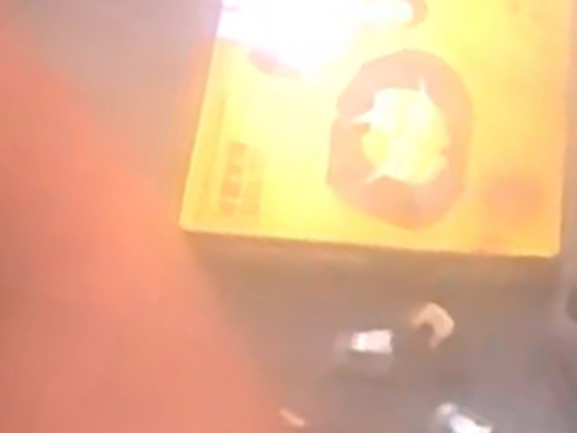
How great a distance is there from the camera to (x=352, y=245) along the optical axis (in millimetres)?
536

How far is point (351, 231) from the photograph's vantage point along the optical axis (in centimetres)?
53.9

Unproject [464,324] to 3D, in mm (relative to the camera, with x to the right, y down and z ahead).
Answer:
(67, 41, 517)

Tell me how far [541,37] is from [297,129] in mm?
109

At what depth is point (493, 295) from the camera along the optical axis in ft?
1.699

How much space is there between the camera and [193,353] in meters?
0.227

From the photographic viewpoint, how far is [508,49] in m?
0.565

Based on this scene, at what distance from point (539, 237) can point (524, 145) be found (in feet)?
0.137

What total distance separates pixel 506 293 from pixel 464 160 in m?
0.060

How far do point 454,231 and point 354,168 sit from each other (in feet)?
0.160

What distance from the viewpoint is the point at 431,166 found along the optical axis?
1.784ft

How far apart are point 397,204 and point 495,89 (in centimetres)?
6.6

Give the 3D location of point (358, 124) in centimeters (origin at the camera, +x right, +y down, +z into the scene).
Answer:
(2.8, -3.7, 55.3)

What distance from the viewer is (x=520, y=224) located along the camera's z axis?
1.732ft

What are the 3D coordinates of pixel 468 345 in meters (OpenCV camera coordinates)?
(0.068, 0.049, 0.514)

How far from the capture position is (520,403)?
503mm

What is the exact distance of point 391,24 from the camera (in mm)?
581
